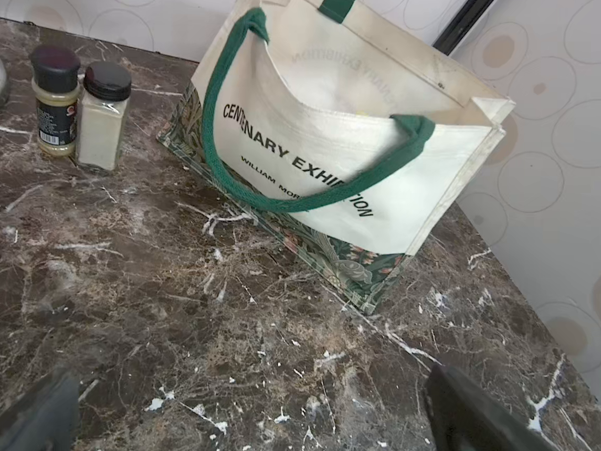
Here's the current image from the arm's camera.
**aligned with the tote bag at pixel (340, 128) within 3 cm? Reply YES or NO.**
NO.

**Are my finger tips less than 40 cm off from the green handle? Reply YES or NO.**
YES.

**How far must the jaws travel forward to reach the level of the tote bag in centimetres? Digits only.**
19.4

